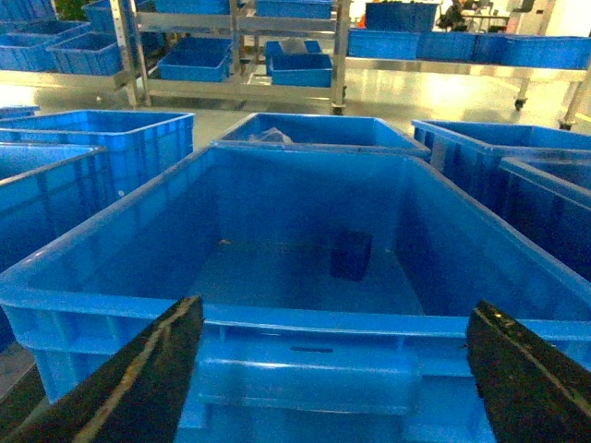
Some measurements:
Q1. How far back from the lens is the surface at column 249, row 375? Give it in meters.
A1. 0.171 m

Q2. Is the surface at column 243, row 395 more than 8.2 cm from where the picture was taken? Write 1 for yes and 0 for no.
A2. 1

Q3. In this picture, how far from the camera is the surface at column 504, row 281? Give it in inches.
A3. 11.1 in

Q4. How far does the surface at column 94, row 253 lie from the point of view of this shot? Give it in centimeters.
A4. 25.6 cm

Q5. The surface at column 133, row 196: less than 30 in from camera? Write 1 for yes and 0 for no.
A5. 1

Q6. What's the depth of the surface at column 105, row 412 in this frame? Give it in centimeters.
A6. 6.2 cm

